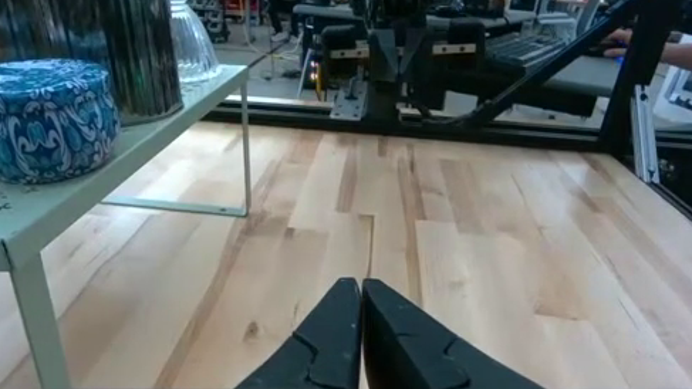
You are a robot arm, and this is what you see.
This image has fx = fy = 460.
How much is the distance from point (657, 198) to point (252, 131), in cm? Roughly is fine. 50 cm
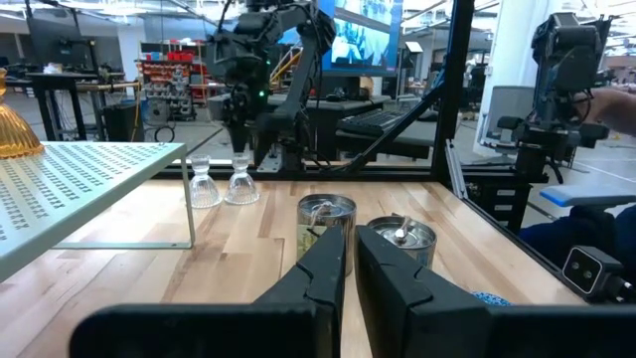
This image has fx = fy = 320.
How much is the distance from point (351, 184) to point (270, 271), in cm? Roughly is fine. 35 cm
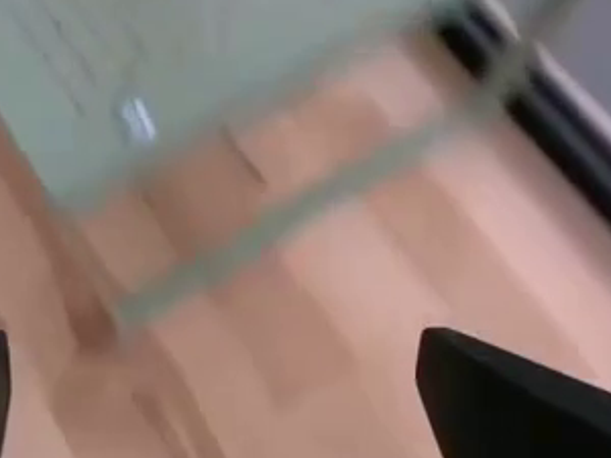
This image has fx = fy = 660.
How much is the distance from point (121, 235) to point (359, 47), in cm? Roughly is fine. 17 cm
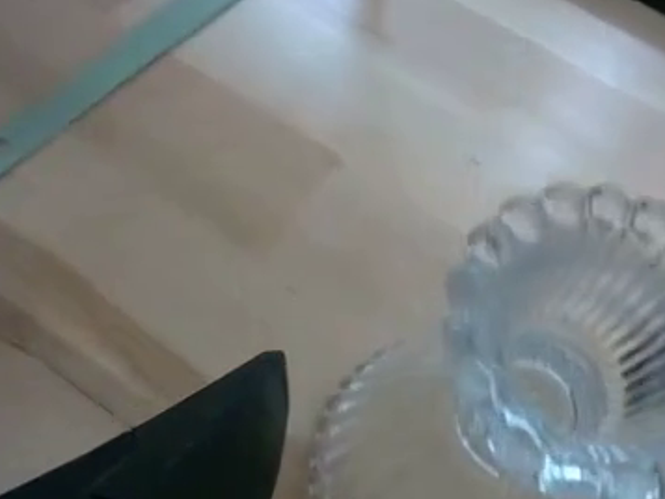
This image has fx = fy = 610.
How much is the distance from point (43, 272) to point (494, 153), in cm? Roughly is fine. 14 cm
